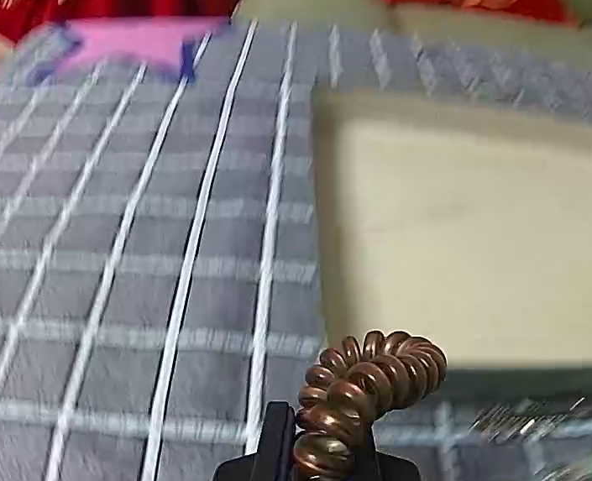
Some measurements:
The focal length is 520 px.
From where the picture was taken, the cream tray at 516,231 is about 283 millimetres away.
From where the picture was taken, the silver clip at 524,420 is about 198 millimetres away.
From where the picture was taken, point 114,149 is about 318 millimetres away.
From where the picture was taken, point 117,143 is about 323 millimetres away.
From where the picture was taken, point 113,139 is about 326 millimetres away.
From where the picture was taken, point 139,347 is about 217 millimetres away.
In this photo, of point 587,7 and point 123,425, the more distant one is point 587,7.
